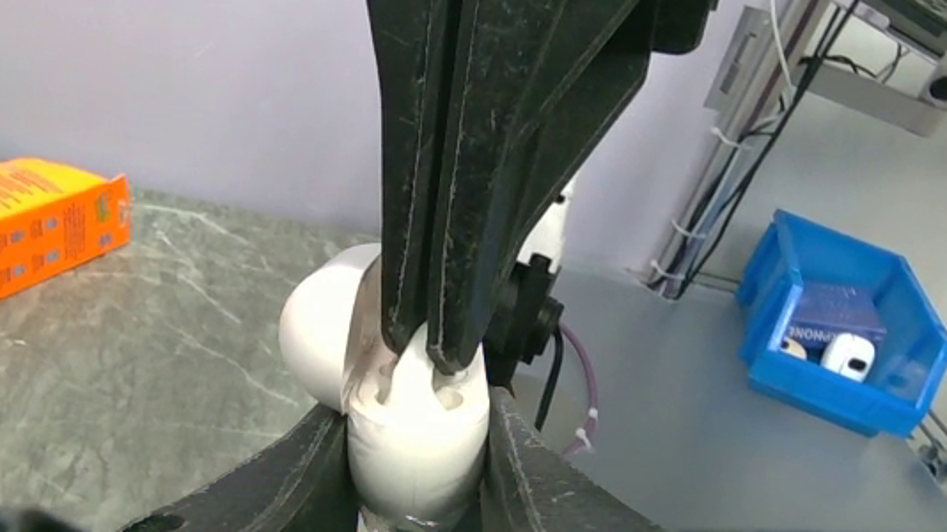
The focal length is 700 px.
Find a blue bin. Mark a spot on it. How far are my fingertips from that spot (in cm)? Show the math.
Where the fingertips would meet: at (425, 399), depth ~ 14.9 cm
Blue bin: at (884, 405), depth ~ 63.4 cm
Ahead = object depth - fingertip depth = 63.4 - 14.9 = 48.5 cm
Right of the fingertips ~ 40.3 cm
Down from the fingertips ~ 6.4 cm
Distance = sqrt(ahead**2 + right**2 + down**2) = sqrt(48.5**2 + 40.3**2 + 6.4**2) = 63.4 cm
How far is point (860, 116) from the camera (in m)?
0.745
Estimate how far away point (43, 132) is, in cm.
71.5
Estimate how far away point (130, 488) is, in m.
0.419
